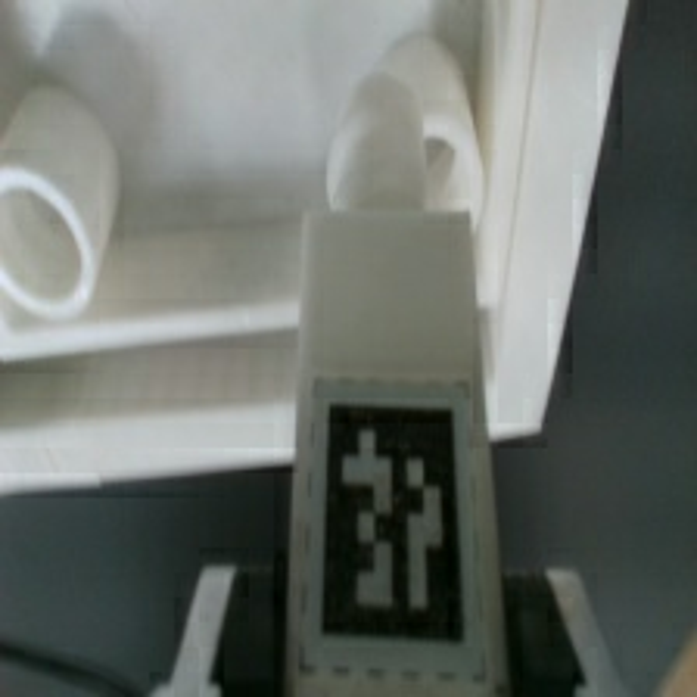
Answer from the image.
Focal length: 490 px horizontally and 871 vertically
[request] Which is further into the scene, pixel x=623, y=654 or pixel x=570, y=256?
A. pixel x=570, y=256
B. pixel x=623, y=654
[reply] B
[request] Give the depth of pixel x=160, y=315 relative to the camera.
A. 0.166 m
B. 0.100 m
[reply] A
[request] what depth is pixel x=182, y=284 at
A. 0.085 m
B. 0.170 m
C. 0.120 m
D. 0.060 m
[reply] B
[request] So how far away from us is pixel x=259, y=147 in this picture?
A. 0.553 m
B. 0.089 m
C. 0.164 m
D. 0.301 m
[reply] C
[request] From this vantage point, how far off is pixel x=104, y=234?
A. 0.300 m
B. 0.043 m
C. 0.157 m
D. 0.082 m
[reply] C
[request] Between pixel x=259, y=147 and pixel x=110, y=206, what's the distance?
A. 0.016 m
B. 0.049 m
C. 0.024 m
D. 0.034 m
[reply] B
